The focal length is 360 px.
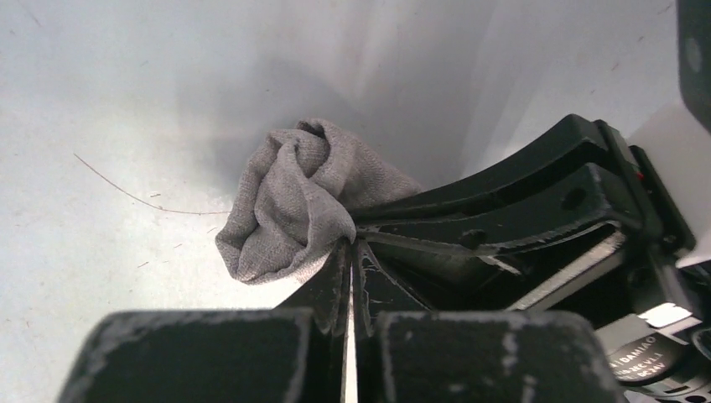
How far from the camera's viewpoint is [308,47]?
5.16 inches

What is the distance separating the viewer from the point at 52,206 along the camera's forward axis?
13.6cm

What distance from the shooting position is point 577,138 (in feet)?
0.38

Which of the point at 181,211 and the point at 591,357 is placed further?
the point at 181,211

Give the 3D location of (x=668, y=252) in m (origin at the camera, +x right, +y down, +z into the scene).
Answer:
(0.086, 0.013, 0.098)

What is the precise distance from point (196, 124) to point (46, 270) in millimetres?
93

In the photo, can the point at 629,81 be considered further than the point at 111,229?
Yes

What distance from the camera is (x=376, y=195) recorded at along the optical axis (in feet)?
0.51

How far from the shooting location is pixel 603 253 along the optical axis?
0.10m

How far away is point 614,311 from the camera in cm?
10.4

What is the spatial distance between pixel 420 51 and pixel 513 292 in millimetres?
99

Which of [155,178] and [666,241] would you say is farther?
[155,178]

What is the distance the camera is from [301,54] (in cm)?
13.2

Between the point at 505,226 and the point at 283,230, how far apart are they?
7.8cm

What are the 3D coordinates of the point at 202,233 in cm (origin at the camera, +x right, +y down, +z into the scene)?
(-7.1, 1.4, 16.5)

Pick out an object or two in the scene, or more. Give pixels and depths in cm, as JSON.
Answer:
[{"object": "napkin", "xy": [285, 210], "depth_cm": 13.4}]

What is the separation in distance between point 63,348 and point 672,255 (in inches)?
10.00

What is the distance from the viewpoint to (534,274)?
0.12 metres
